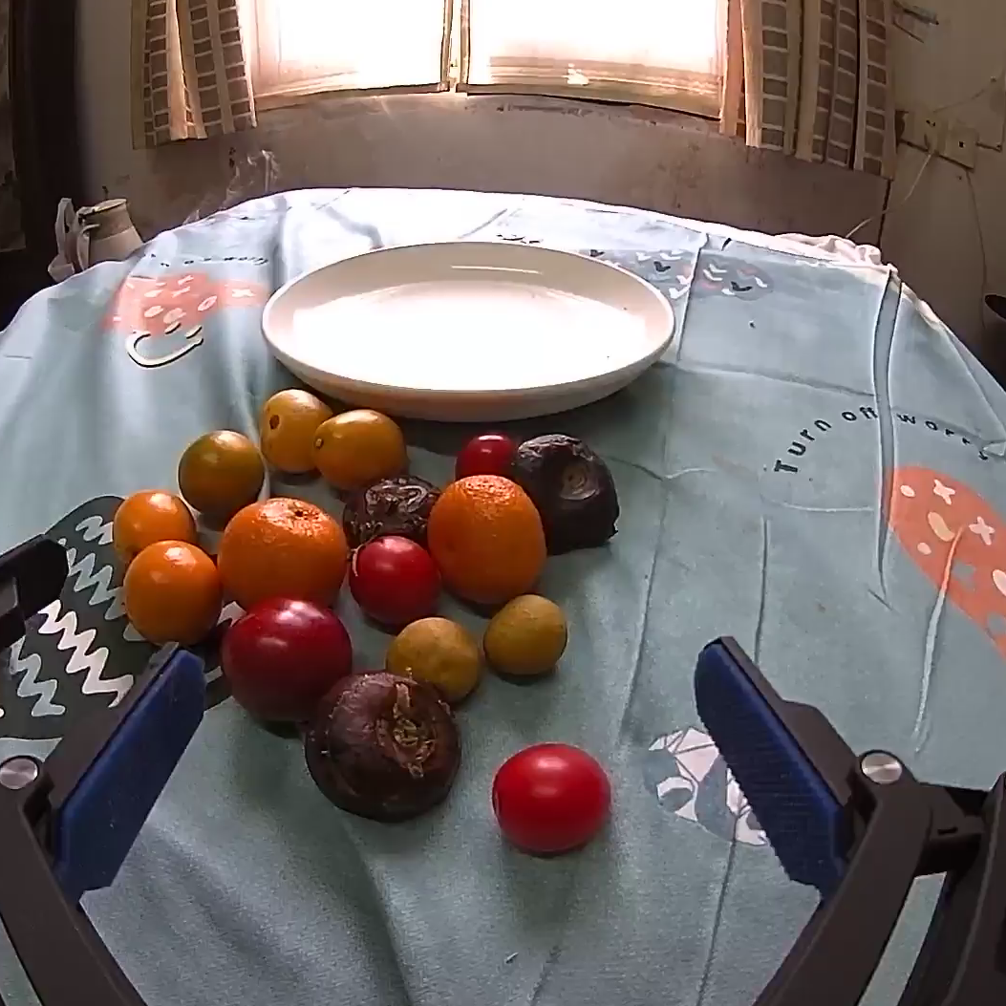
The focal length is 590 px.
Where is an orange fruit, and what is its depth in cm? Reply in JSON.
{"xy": [485, 524], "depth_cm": 19.4}
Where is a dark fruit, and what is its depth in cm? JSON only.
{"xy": [384, 745], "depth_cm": 14.0}
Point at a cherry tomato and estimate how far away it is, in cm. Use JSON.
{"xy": [548, 788], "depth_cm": 13.0}
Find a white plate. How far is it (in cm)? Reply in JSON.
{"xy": [432, 331], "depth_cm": 37.6}
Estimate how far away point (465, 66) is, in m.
0.957
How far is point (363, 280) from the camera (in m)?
0.425
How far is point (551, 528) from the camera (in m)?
0.219
